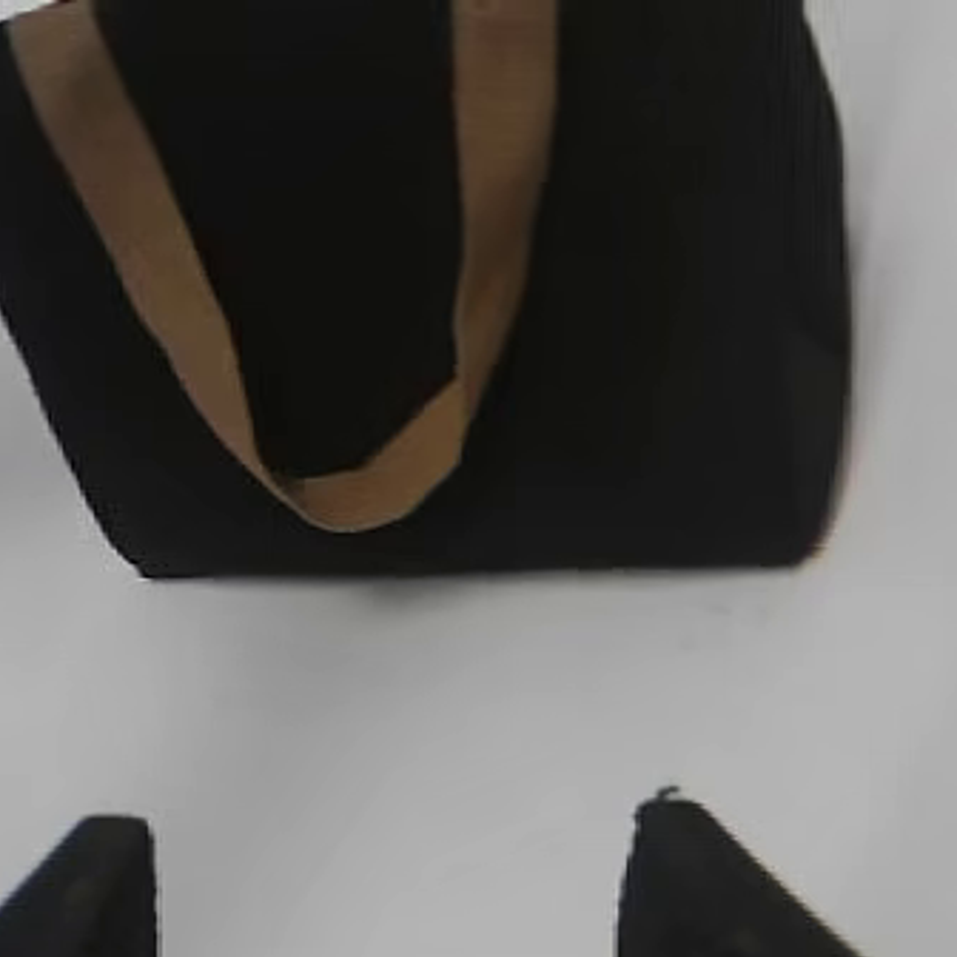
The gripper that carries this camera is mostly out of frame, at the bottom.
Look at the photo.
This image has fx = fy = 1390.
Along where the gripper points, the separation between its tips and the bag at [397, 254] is twelve inches.
